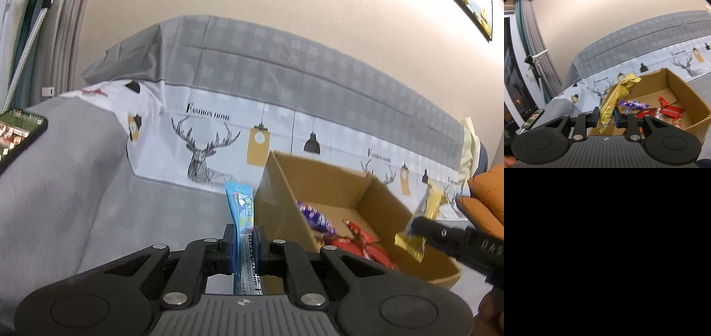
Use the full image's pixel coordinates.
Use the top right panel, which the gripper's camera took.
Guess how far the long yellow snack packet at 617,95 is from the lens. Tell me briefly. Depth: 4.6 inches.
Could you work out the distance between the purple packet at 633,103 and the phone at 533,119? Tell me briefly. roughly 19.8 inches
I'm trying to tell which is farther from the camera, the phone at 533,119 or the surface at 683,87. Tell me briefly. the phone at 533,119
